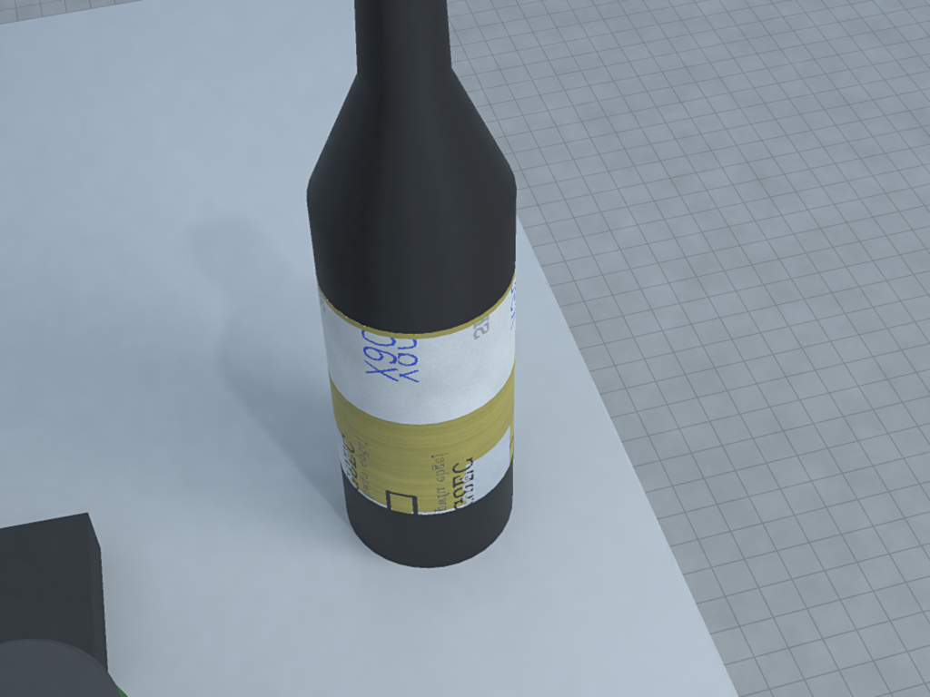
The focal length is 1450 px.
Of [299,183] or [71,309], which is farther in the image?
[299,183]

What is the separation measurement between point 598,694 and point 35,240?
1.304 feet

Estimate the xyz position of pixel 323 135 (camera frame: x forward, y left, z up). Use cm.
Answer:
(83.8, 8.2, 12.3)

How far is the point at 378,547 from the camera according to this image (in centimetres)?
63.5

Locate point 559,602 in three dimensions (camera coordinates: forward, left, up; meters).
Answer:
(0.621, -0.041, -0.109)

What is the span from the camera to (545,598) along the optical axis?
2.043 ft

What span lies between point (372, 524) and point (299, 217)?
0.229 metres

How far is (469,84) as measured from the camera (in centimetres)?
201.5

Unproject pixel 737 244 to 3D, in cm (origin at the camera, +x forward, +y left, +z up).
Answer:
(178.8, -33.7, 12.8)

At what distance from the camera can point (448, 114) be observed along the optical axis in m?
0.482

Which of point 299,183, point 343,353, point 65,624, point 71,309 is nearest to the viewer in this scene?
point 343,353

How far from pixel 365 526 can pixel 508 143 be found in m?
1.347

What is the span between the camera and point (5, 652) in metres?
0.436

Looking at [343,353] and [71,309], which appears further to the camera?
[71,309]

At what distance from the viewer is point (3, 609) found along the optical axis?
59.0 centimetres

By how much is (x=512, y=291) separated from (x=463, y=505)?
10.7cm

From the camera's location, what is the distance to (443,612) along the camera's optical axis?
2.030 feet

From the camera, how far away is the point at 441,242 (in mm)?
496

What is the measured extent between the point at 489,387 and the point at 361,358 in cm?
5.4

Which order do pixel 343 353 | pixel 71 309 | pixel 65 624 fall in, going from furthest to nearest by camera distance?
pixel 71 309, pixel 65 624, pixel 343 353

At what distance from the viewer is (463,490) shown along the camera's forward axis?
59.9 cm

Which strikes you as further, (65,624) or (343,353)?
(65,624)

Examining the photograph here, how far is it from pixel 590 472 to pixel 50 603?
0.245 meters
